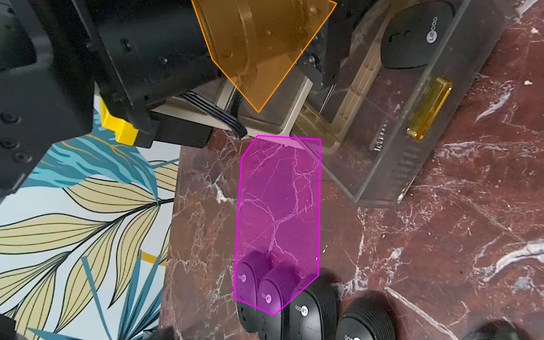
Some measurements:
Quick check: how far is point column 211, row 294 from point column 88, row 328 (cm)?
33.6

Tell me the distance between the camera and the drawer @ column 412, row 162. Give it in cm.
29.3

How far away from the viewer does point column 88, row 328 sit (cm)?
79.6

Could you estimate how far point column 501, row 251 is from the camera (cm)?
24.1

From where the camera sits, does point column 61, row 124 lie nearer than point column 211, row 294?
Yes

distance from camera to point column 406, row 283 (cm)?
30.7

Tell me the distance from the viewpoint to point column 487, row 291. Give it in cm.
24.7

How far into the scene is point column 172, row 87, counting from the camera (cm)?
19.2

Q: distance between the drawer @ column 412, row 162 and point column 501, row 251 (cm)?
9.7

